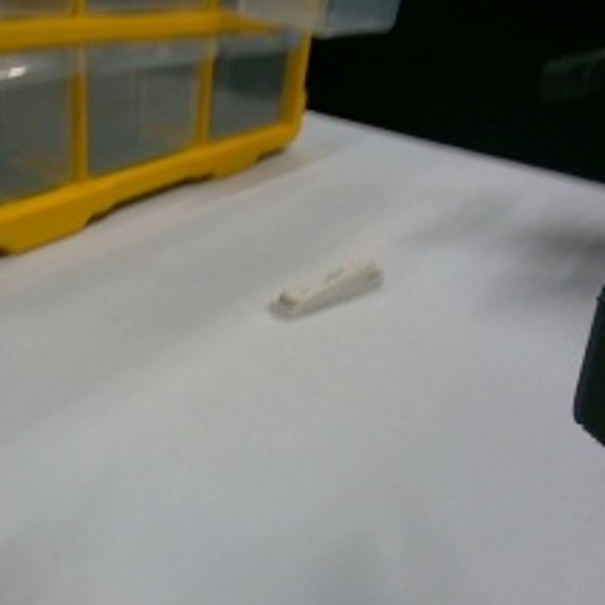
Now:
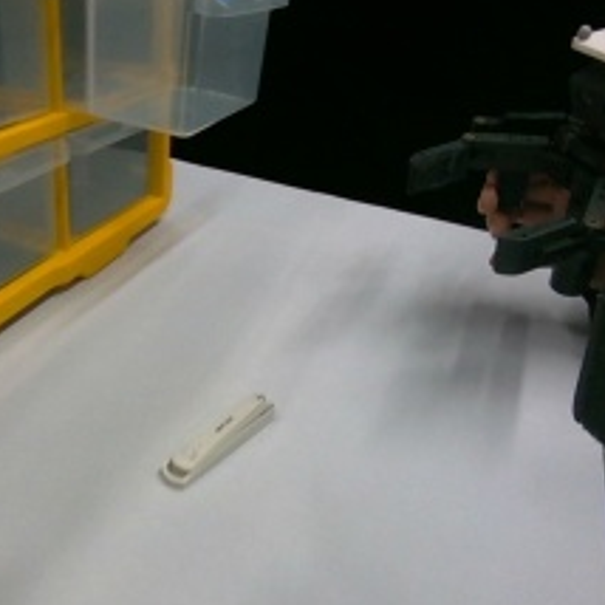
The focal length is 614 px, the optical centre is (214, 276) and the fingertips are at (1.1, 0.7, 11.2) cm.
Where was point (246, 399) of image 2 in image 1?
[358, 262]
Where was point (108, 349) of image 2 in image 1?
[231, 224]
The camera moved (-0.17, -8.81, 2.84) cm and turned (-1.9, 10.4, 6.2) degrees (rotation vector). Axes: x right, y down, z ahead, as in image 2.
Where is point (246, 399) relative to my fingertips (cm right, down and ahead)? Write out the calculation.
Match in image 1: (358, 262)
Lens distortion: small
With the camera's turn undone = (358, 262) rotated by (1.9, -10.4, -6.2) degrees = (241, 233)
Disparity in y = 233 - 399 = -166 px
Pixels from centre = 233 - 276 = -43 px
Depth = (focal length * move down - pixels from centre * move ahead) / disparity = (614 * (-8.81) - (-43) * 2.84) / (-166) = (-5409.34 - (-122.12)) / (-166) = -5287.22 / (-166) = 31.9 cm
Right of the camera = (x - centre x) * depth / focal length = (246 - 214) * 31.9 / 614 = 1.7 cm
Down from the camera = (y - centre y) * depth / focal length = (399 - 276) * 31.9 / 614 = 6.4 cm
From the fingertips = (right, down, depth) - fingertips = (1.7, 6.4, 31.9) - (1.1, 0.7, 11.2) = (0.6, 5.7, 20.7) cm
Between the fingers? no
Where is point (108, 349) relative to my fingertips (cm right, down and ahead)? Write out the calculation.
Match in image 1: (231, 224)
Lens distortion: small
With the camera's turn undone = (231, 224) rotated by (1.9, -10.4, -6.2) degrees = (112, 207)
Disparity in y = 207 - 349 = -142 px
Pixels from centre = 207 - 276 = -69 px
Depth = (focal length * move down - pixels from centre * move ahead) / disparity = (614 * (-8.81) - (-69) * 2.84) / (-142) = (-5409.34 - (-195.96)) / (-142) = -5213.38 / (-142) = 36.7 cm
Right of the camera = (x - centre x) * depth / focal length = (108 - 214) * 36.7 / 614 = -6.3 cm
Down from the camera = (y - centre y) * depth / focal length = (349 - 276) * 36.7 / 614 = 4.4 cm
From the fingertips = (right, down, depth) - fingertips = (-6.3, 4.4, 36.7) - (1.1, 0.7, 11.2) = (-7.4, 3.7, 25.5) cm
Between the fingers? no
